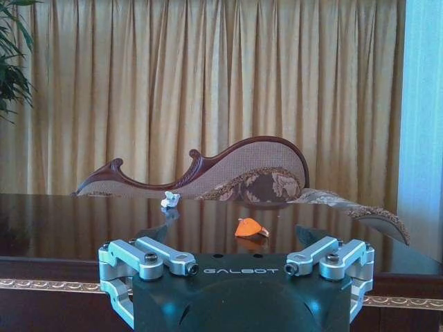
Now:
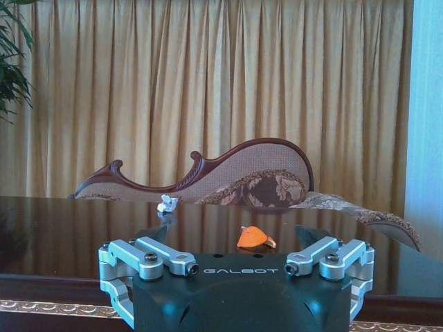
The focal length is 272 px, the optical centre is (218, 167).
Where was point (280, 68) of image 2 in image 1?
[277, 67]
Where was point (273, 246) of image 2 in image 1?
[267, 235]
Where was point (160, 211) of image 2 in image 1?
[164, 206]
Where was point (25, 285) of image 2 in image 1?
[55, 267]
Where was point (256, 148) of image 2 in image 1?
[253, 146]
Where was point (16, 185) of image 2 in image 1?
[17, 184]
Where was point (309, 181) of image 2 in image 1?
[305, 178]
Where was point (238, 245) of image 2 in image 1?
[235, 235]
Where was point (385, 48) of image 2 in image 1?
[379, 47]
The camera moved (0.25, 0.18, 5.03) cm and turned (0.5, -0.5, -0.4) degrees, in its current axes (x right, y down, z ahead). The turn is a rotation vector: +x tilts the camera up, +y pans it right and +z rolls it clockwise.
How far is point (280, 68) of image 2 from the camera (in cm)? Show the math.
Same point in image 1: (277, 67)
Lens distortion: small
Without the rotation = (277, 67) rotated by (-0.5, 0.5, 0.4) degrees = (280, 70)
Disparity in y = 70 − 68 = 2 px, too small to triangulate
Depth by eye ≈ 240.4 cm
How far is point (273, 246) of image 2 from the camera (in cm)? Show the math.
Same point in image 1: (267, 235)
Lens distortion: small
Without the rotation = (267, 235) rotated by (-0.5, 0.5, 0.4) degrees = (269, 238)
Disparity in y = 238 − 246 = -8 px, too small to triangulate
Depth by eye ≈ 37.4 cm
